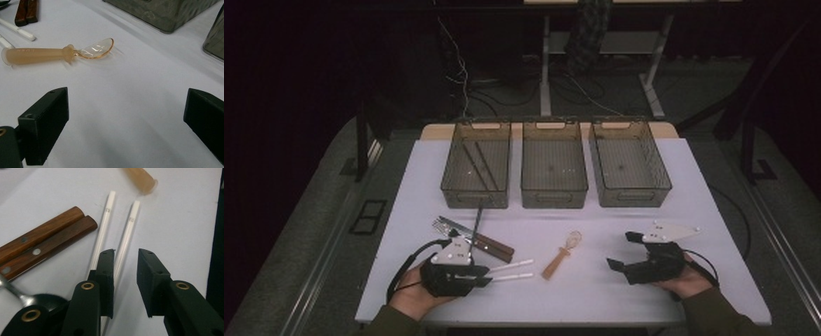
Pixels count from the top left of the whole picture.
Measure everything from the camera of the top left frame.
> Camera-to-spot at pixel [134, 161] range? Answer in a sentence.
The spot at pixel [134, 161] appears at a camera distance of 11.4 cm.
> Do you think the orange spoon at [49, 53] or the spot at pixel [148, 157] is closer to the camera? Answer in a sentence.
Between the spot at pixel [148, 157] and the orange spoon at [49, 53], the nearer to the camera turns out to be the spot at pixel [148, 157].
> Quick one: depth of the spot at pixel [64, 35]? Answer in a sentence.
As far as I can tell, the spot at pixel [64, 35] is 21.5 cm from the camera.
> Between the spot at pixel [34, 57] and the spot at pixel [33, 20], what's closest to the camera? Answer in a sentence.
Depth-wise, of the spot at pixel [34, 57] and the spot at pixel [33, 20], the nearer is the spot at pixel [34, 57].
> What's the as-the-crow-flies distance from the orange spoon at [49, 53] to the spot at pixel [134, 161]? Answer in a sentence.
The distance of the orange spoon at [49, 53] from the spot at pixel [134, 161] is about 14.4 cm.
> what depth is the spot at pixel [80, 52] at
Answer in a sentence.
The distance between the lens and the spot at pixel [80, 52] is 18.4 cm.
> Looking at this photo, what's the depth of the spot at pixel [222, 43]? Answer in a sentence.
The camera depth at the spot at pixel [222, 43] is 15.8 cm.
